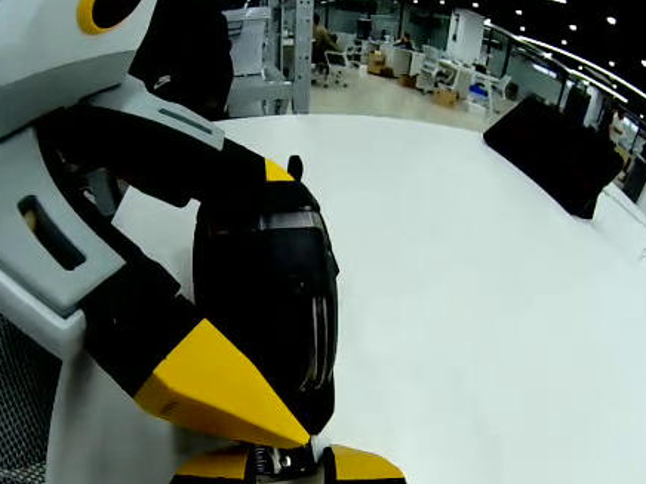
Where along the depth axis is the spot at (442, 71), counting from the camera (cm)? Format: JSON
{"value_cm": 348.2}
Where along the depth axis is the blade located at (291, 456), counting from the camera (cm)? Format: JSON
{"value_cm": 10.3}
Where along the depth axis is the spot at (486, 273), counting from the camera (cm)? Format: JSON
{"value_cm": 21.5}
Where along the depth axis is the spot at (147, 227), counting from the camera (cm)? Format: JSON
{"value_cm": 23.4}
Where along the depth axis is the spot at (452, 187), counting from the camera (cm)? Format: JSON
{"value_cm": 30.9}
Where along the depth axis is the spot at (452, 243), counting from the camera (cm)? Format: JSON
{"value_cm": 23.6}
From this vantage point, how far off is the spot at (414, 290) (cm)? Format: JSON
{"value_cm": 19.4}
